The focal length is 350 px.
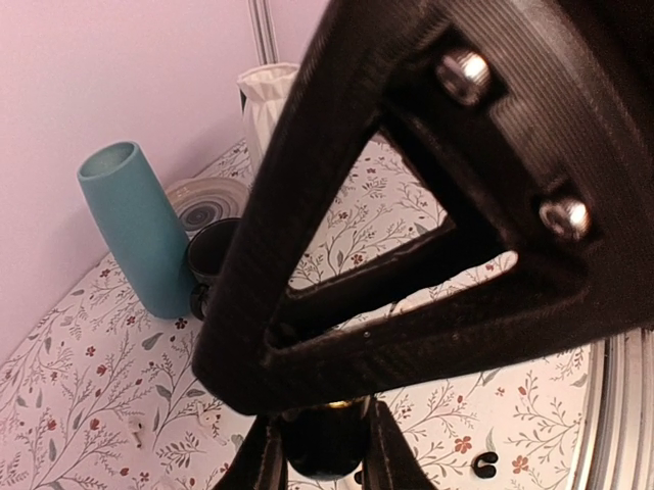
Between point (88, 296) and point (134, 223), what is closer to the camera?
point (134, 223)

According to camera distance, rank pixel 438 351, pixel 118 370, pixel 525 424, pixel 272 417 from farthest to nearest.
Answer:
pixel 118 370 → pixel 525 424 → pixel 272 417 → pixel 438 351

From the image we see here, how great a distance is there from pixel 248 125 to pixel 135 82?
289 mm

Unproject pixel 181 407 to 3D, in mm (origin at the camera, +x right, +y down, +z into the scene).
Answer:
(-153, 181, 326)

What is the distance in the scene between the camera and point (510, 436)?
0.27 meters

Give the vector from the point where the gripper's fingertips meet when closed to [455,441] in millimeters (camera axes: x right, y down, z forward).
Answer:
(125, 139, 183)

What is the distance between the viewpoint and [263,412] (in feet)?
0.20

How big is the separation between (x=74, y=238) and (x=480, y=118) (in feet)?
1.93

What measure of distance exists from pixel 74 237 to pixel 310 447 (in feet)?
1.81

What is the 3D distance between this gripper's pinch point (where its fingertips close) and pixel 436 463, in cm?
25.2

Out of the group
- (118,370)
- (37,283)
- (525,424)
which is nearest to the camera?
(525,424)

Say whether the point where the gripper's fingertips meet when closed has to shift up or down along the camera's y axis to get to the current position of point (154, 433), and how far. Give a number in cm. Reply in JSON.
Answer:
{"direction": "down", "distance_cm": 15.5}

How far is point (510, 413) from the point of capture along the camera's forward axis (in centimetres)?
28.4

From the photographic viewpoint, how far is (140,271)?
345mm

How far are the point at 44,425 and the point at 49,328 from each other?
0.16 meters

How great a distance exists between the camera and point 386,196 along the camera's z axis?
545 millimetres

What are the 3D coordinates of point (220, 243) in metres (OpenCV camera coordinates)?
(-0.125, 0.004, 0.411)

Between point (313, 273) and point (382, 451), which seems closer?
point (382, 451)

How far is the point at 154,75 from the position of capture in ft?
1.64

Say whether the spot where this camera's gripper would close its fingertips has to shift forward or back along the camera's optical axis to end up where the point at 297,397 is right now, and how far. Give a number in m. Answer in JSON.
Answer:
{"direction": "back", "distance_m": 0.036}

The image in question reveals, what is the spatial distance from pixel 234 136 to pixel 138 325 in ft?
1.52

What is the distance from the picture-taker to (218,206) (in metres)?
0.55

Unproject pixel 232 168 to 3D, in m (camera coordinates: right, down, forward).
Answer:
(-0.177, -0.139, 0.653)

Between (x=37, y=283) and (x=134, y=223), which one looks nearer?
(x=134, y=223)

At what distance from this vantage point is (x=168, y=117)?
1.820 ft

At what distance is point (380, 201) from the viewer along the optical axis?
538 mm

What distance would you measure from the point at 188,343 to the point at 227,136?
18.51 inches
